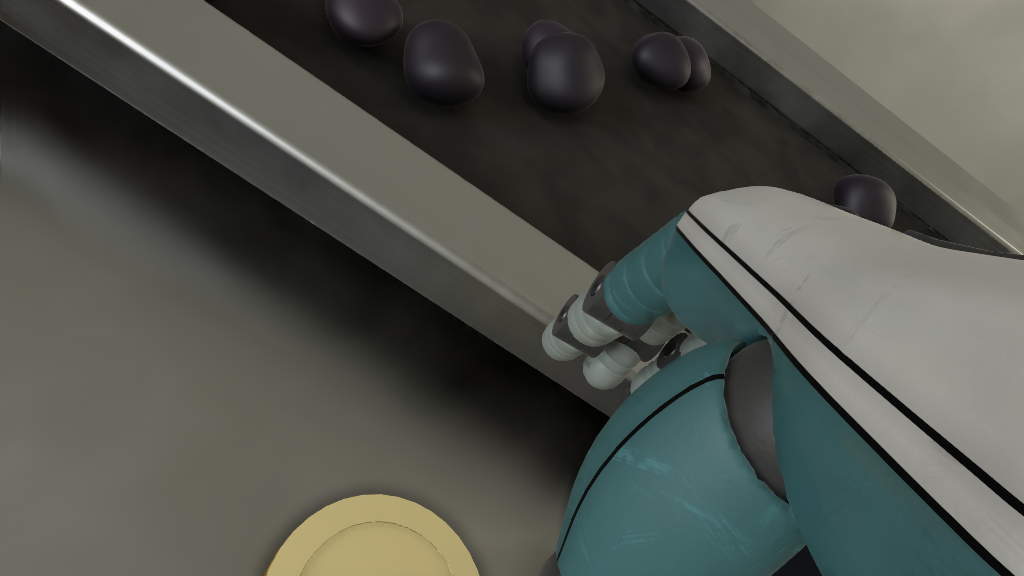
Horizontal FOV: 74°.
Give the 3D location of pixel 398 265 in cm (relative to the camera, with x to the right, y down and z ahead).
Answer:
(-5.0, -1.0, 30.2)

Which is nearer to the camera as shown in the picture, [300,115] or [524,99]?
[300,115]

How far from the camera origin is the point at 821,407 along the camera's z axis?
0.229ft

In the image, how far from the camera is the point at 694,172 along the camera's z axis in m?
0.506

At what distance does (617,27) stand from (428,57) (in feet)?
0.900

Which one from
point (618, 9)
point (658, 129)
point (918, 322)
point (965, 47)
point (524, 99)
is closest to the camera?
point (918, 322)

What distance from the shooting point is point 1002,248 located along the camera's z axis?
2.193 feet

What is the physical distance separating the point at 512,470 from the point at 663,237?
207 mm

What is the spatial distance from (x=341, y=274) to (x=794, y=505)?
29.2 cm

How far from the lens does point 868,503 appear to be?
62 mm

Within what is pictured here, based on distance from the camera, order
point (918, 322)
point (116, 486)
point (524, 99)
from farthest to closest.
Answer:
point (524, 99) → point (116, 486) → point (918, 322)

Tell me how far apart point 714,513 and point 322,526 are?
0.214m

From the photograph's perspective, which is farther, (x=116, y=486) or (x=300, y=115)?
(x=300, y=115)

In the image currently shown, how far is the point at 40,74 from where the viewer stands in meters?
0.320

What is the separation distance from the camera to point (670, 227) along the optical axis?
147 mm

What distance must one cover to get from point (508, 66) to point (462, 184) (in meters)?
0.178

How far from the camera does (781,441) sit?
7.6cm

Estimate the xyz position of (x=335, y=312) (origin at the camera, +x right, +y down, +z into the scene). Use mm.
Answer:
(-85, 12, 327)

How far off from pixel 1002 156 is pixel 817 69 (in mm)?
1863

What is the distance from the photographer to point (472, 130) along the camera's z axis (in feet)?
1.316

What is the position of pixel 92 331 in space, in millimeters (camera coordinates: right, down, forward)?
(-165, 17, 267)

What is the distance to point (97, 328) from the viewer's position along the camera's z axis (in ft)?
0.883
